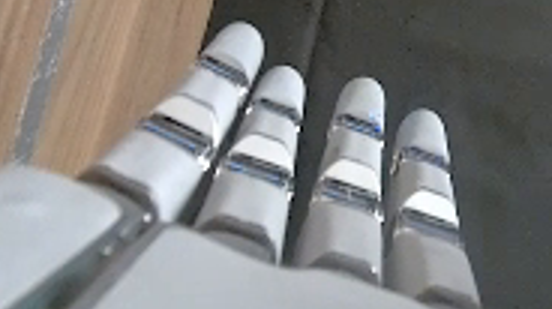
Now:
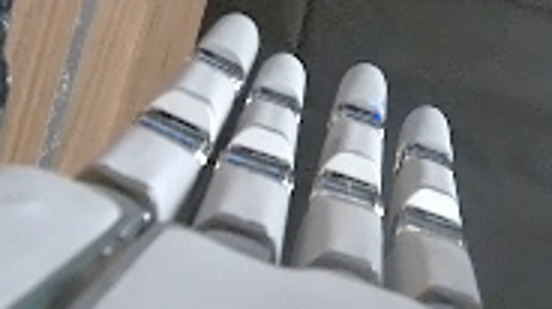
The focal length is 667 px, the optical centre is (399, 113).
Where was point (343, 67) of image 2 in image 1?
[369, 34]
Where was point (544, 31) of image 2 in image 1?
out of view
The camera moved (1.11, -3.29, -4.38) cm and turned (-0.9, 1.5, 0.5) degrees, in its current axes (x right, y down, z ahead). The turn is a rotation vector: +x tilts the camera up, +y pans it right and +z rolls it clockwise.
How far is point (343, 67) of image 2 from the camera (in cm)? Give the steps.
Match in image 1: (369, 34)
Lens distortion: small, but non-square pixels can throw off triangulation
Depth ≈ 62.6 cm
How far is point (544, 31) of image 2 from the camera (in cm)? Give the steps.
Match in image 1: out of view, so can't triangulate
Depth ≈ 64.0 cm
